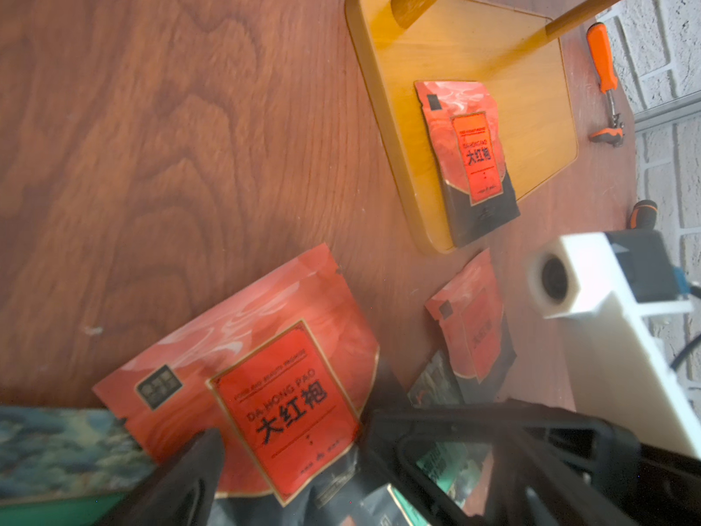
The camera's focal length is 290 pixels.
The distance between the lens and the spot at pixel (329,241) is 5.3 inches.
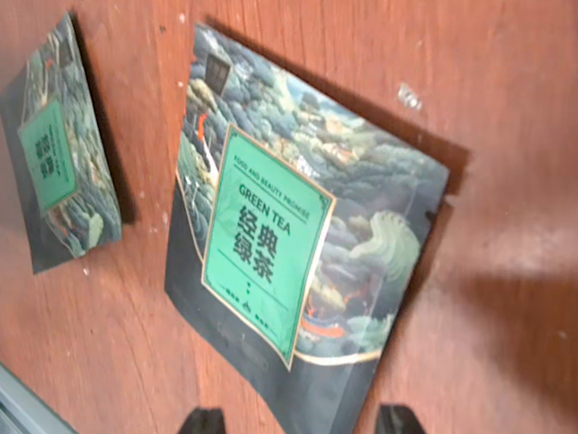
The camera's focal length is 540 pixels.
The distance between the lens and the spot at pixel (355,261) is 5.0 inches.
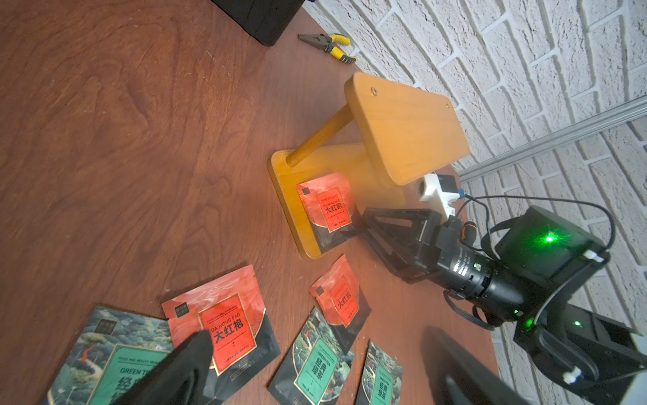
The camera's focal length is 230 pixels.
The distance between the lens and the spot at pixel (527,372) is 22.2 inches.
